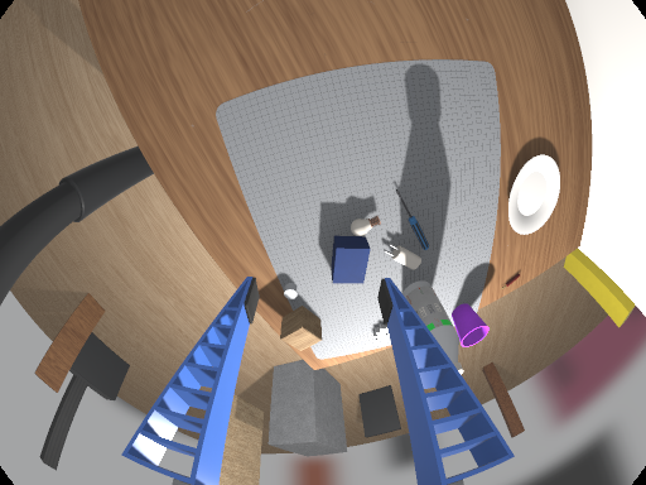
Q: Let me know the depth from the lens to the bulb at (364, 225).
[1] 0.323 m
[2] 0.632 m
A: [1]
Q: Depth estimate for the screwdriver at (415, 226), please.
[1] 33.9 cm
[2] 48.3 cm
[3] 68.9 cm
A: [1]
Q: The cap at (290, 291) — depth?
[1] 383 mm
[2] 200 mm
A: [1]
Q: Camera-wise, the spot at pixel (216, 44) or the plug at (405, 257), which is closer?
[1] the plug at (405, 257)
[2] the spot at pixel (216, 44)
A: [2]
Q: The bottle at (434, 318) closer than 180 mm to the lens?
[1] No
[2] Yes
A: [1]
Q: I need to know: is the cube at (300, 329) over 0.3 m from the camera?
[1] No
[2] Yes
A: [2]
